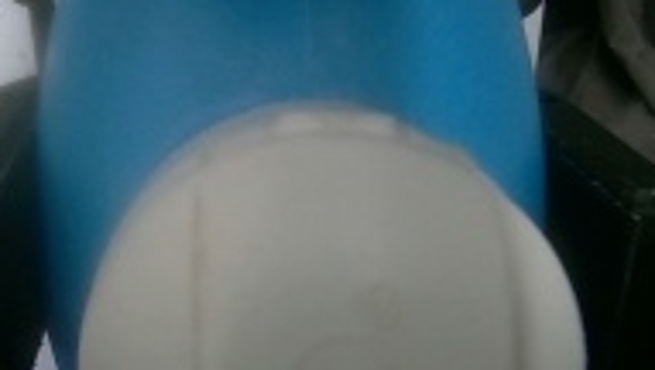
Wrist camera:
[request] In this image, is point (x=622, y=203) over 100 mm away from the camera?
[reply] No.
[request] Checking: how far is point (x=492, y=87) from point (x=207, y=66), in mm?
[reply] approx 26 mm
[request] The cap located at (x=327, y=323) is how far from the camera, in mm?
[reply] About 53 mm.
[request] how far away is point (x=118, y=56) from the camera in this shot
[mm]
[reply] I'd say 63 mm.
